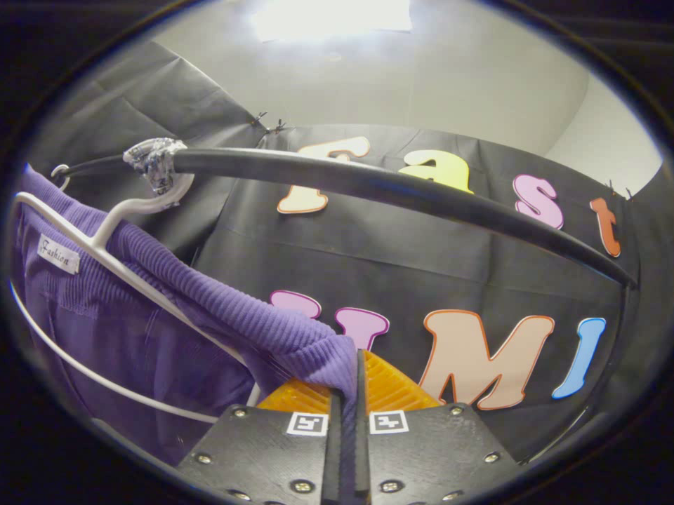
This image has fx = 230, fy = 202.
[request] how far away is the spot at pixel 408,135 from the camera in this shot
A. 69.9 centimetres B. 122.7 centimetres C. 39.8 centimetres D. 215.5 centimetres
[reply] A
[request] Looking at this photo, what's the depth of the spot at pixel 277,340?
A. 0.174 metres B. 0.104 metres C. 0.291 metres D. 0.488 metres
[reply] B
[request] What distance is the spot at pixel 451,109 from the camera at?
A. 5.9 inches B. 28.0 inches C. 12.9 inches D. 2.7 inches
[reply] B
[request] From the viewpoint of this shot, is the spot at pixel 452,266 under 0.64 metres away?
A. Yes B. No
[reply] A
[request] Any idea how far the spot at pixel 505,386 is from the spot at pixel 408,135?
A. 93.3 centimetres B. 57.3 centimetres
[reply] A
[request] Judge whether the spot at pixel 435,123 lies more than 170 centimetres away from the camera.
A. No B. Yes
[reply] A
